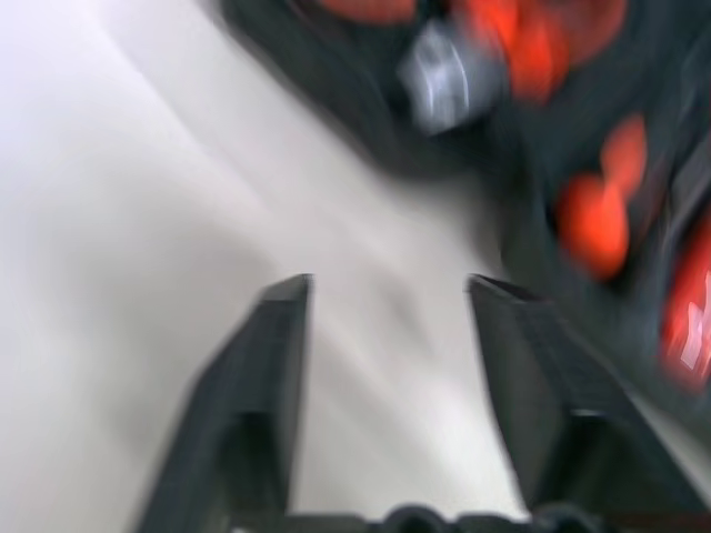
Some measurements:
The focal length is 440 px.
Could you estimate how far the point at (x=287, y=21) is from the camera? (in cm) Just the number. 14.0
Find the real distance, not the image one, between the point at (x=287, y=21) and the point at (x=387, y=414). (in cm) Just the number. 12.3
Which is closest to the camera between the point at (x=387, y=414) and the point at (x=529, y=110)? point at (x=387, y=414)
The point at (x=682, y=160) is it farther from camera than the point at (x=648, y=358)? yes
What depth does the camera see the point at (x=321, y=212) at? (in cm) Just the number. 13.1
